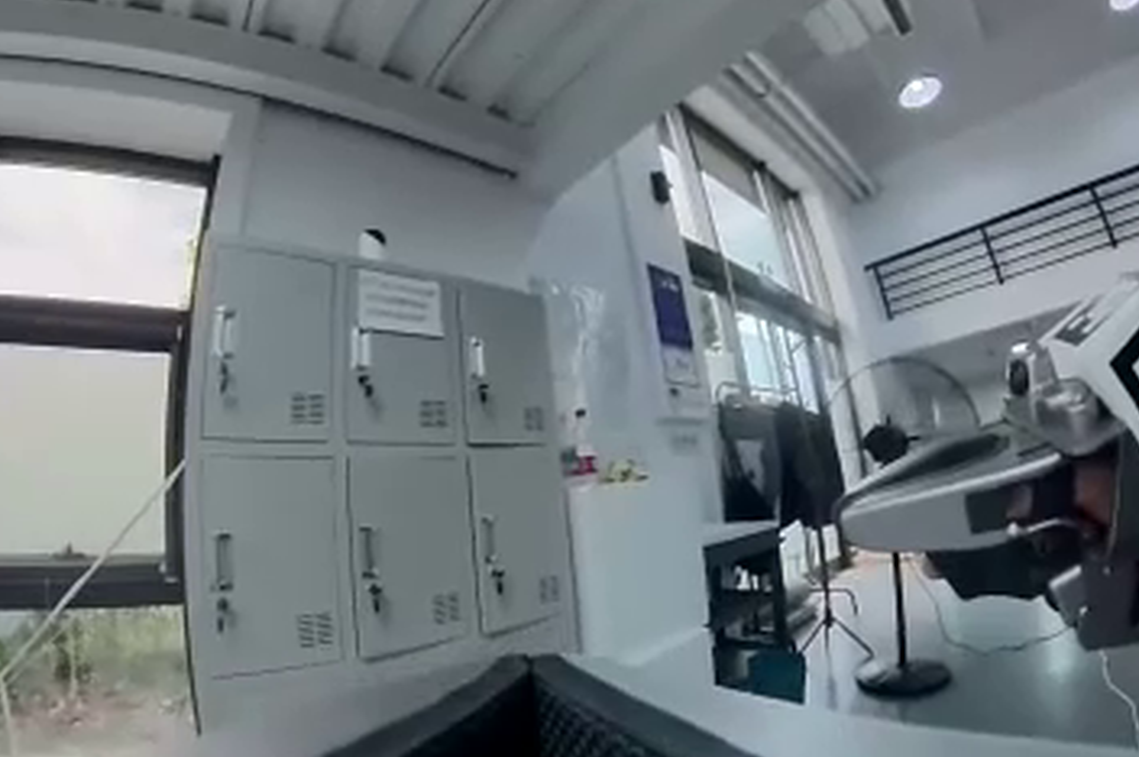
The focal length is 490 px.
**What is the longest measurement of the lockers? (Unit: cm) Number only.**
44.8

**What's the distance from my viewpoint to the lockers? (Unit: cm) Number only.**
101.2

